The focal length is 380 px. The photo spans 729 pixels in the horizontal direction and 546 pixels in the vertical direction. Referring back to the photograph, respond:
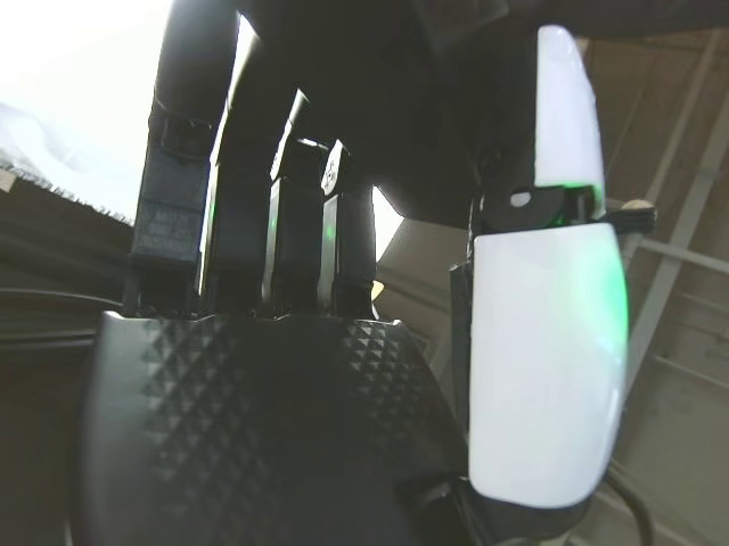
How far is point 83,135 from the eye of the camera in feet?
1.04

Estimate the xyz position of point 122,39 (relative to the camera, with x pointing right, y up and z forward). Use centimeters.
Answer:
(-20.6, 21.1, 29.6)

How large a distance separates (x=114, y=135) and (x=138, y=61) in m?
0.07

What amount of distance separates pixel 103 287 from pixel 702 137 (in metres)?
3.14

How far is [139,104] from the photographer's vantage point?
335 mm

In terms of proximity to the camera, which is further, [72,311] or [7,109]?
[72,311]

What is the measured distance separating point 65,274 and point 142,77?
0.661ft

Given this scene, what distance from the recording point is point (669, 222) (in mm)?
2204

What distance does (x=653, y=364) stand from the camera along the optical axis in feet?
7.33

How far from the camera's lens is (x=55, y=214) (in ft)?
1.09

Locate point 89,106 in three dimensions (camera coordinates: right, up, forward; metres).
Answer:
(-0.240, 0.162, 0.308)

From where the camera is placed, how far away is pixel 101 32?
28.3cm

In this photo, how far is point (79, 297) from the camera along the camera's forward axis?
38.4cm

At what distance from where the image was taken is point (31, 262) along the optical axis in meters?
0.34

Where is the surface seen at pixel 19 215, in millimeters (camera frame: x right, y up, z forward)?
(-303, 72, 311)

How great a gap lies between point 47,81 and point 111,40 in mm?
58

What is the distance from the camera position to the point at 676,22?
0.91m

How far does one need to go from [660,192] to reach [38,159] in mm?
2880

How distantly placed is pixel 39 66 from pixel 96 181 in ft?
0.33
